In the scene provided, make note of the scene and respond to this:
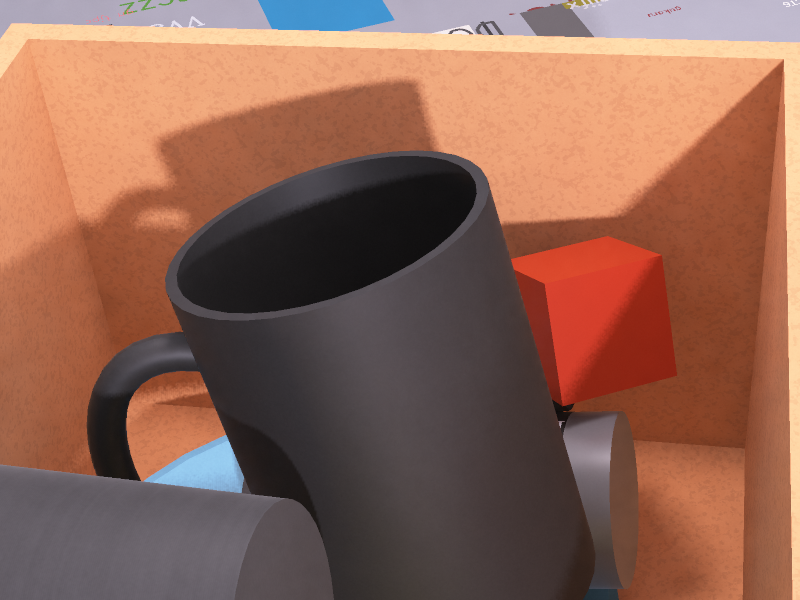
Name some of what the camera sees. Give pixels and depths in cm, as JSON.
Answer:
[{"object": "block", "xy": [597, 317], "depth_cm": 44.3}]

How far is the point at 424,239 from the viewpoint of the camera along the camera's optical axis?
399 millimetres

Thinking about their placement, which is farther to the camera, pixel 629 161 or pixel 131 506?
pixel 629 161

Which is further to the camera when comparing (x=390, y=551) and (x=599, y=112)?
(x=599, y=112)

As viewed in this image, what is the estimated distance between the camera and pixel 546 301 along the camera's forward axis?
43.7 centimetres

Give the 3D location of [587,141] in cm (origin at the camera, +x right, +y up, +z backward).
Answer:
(6.0, 5.0, -47.2)

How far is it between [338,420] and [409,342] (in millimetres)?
25

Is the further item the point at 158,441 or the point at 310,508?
the point at 158,441

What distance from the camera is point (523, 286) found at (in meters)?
0.454

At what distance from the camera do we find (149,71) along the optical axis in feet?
1.594

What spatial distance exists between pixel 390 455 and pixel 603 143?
0.554ft

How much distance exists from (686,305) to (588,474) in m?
0.098

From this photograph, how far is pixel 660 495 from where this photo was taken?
0.535 meters

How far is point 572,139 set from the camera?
47.3 centimetres

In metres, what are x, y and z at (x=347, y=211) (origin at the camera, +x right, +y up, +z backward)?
(-0.014, 0.024, -0.400)

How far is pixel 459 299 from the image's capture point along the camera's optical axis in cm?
33.7

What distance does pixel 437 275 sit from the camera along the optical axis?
331 millimetres

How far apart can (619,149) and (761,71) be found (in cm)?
5.2
